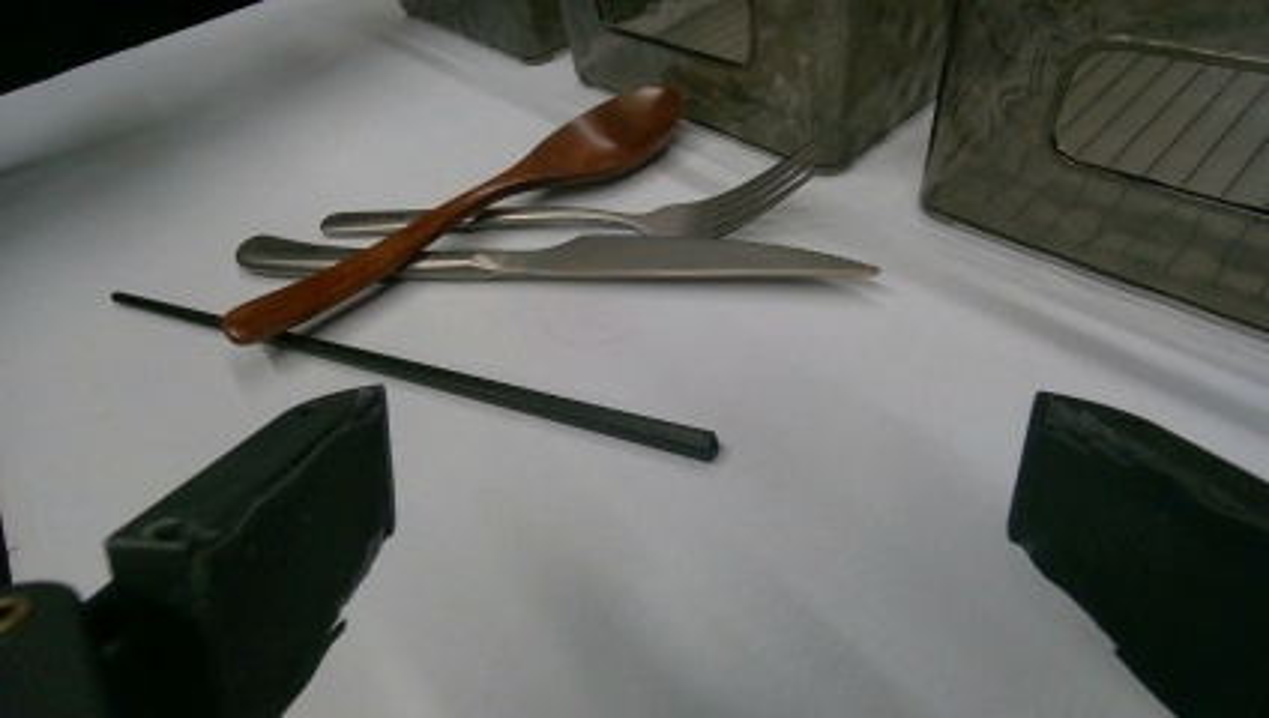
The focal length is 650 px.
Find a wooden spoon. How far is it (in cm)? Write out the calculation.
Position in the image: (609, 142)
Edge pixels: (225, 332), (680, 104)
Size in pixels = sqrt((680 - 225)^2 + (332 - 104)^2) = 509 px
Actual size: about 17.5 cm
Distance from the camera = focal length * actual size / size in pixels = 650 * 17.5 / 509 = 22.3 cm
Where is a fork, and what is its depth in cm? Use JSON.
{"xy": [710, 216], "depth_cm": 21.9}
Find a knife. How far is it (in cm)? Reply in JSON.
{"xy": [597, 255], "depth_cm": 21.2}
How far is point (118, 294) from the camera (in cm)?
24.9
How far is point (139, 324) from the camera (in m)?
0.24
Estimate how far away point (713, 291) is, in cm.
19.8
